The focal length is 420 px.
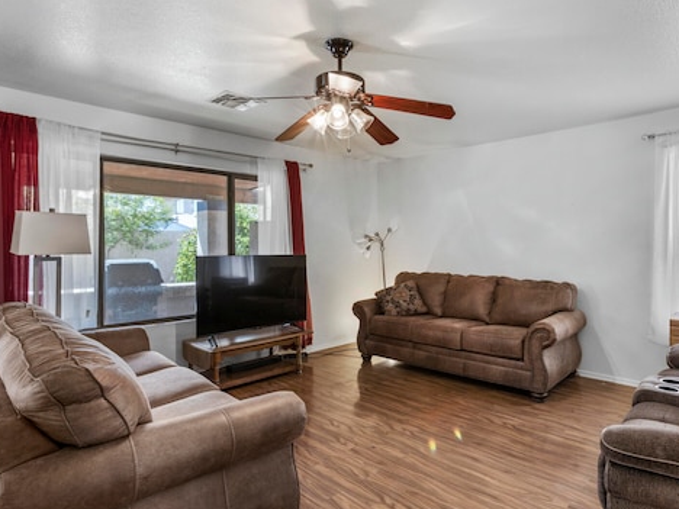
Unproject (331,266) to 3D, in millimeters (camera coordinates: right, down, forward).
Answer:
(-81, 144, 5369)

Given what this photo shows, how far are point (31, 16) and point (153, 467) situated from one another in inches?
90.2

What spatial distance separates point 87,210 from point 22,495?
9.10 ft

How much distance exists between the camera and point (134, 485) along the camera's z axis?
1449mm

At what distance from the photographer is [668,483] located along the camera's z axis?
4.18 ft

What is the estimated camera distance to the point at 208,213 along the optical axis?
444 cm

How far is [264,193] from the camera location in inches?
182

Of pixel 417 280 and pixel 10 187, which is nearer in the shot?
pixel 10 187

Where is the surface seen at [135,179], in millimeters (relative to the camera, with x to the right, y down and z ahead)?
(-1836, -691, 3994)

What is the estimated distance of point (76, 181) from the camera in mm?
3525

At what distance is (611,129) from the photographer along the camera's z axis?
3792mm

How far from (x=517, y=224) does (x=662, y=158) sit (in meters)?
1.45

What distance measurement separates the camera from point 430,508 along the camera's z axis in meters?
2.07

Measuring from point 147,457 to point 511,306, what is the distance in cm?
352

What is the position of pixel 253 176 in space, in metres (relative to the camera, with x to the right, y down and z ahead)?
(-0.93, -0.86, 4.70)

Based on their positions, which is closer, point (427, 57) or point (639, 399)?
point (639, 399)

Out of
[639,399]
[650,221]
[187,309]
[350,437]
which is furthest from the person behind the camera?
[187,309]

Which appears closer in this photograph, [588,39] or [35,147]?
[588,39]

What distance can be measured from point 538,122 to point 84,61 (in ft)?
12.2

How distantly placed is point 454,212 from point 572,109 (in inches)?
72.1

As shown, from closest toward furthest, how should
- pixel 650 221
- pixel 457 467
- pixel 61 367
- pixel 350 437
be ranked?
pixel 61 367 < pixel 457 467 < pixel 350 437 < pixel 650 221

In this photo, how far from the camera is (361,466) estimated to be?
249cm

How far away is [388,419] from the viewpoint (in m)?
3.14
